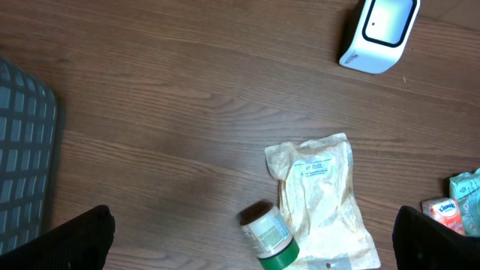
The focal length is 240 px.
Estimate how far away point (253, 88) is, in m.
0.445
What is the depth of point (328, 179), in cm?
40.9
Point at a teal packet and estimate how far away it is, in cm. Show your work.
Position in the image: (463, 182)
Opposite edges: (464, 172), (464, 229)
Apparent size = 229 - 172 = 57 px
Actual size ≈ 10.2 cm
Depth = focal length * actual size / apparent size = 240 * 10.2 / 57 = 42.9 cm
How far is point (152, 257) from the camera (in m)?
0.405
